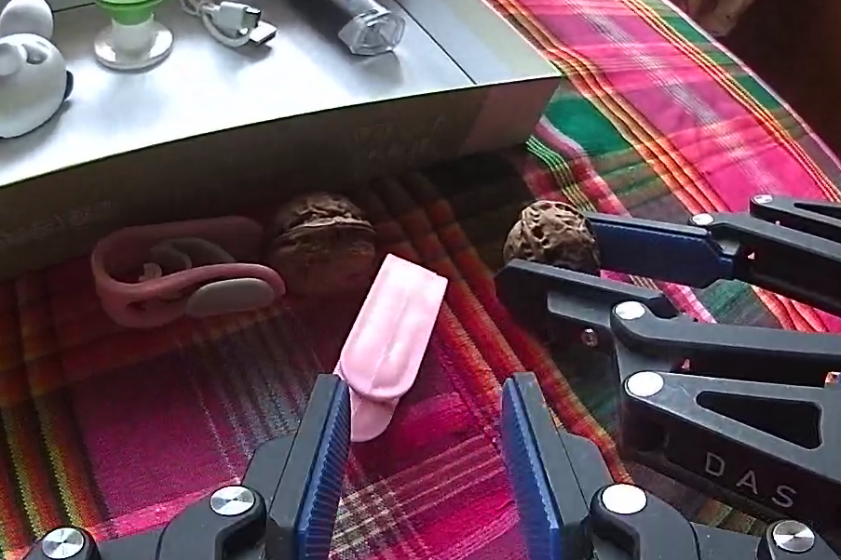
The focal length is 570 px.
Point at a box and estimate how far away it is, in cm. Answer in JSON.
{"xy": [214, 130], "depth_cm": 13.7}
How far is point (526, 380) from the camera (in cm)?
11.3
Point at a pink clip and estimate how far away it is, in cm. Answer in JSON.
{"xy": [385, 349], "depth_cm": 12.9}
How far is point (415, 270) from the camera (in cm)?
14.6
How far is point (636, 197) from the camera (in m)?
0.230
